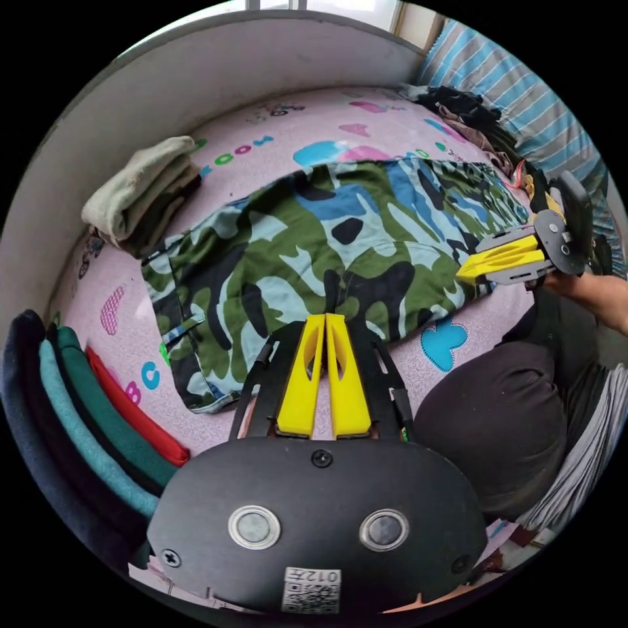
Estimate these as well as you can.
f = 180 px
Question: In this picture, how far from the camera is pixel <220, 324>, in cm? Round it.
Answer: 21

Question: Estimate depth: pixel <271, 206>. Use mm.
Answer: 260

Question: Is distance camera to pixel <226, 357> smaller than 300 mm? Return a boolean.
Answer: True

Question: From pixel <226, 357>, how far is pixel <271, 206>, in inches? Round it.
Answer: 9

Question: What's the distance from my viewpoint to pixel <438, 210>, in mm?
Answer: 286

